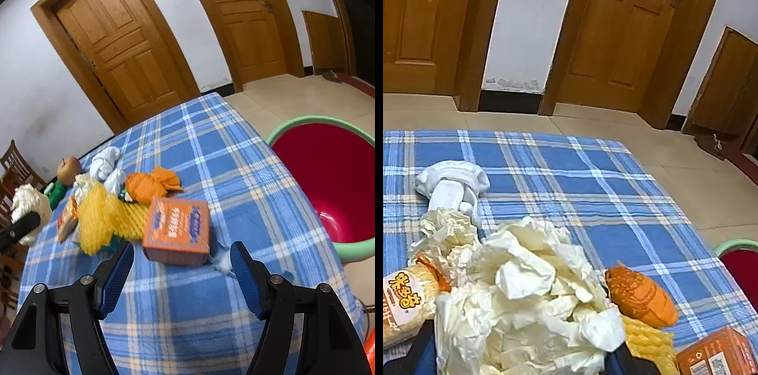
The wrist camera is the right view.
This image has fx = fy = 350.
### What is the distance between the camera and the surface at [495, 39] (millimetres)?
1612 mm.

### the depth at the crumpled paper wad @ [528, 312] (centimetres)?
9.5 cm.

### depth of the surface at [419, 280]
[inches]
7.2 in.

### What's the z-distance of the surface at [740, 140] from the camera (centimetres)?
280.5 cm.

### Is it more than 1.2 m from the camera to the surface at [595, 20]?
Yep.

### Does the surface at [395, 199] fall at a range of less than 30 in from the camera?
Yep.

